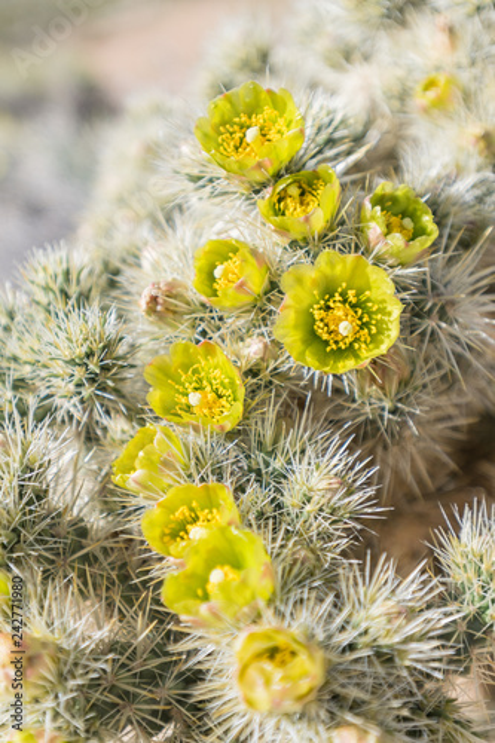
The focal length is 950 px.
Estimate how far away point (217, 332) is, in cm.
36.5
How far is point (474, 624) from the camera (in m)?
0.327
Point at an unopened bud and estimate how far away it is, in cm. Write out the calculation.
Pixel: (164, 299)
Endpoints: (140, 308), (186, 290)
Size in pixels = sqrt((186 - 140)^2 + (308 - 290)^2) = 49 px
Physical size: about 1.9 cm
Distance = focal length * physical size / size in pixels = 950 * 1.9 / 49 = 36.8 cm
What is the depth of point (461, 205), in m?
0.391
